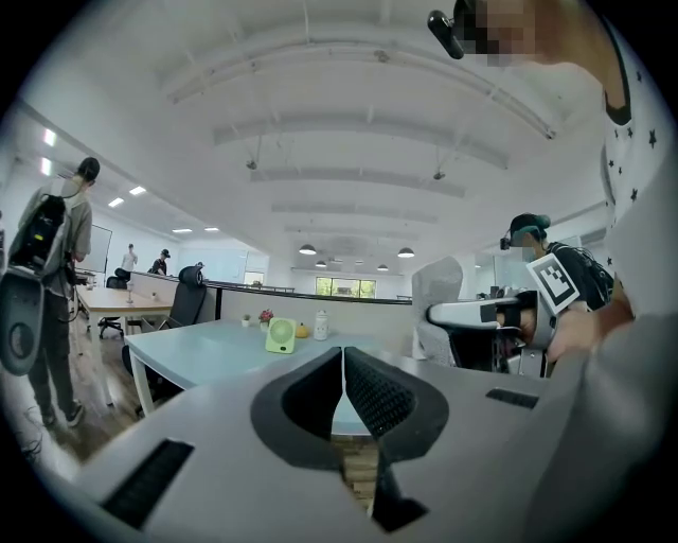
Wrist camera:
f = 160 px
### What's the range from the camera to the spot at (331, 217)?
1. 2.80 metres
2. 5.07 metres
2

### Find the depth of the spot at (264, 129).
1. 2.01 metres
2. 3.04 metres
1

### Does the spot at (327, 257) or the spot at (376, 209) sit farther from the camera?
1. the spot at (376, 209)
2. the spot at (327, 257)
2

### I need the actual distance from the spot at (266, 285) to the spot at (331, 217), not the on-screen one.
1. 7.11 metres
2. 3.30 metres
2

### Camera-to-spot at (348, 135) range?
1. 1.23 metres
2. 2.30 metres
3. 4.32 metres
2

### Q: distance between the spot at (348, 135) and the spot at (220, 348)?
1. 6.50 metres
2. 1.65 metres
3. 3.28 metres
3

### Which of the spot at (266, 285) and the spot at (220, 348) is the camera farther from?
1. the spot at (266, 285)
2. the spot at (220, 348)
1

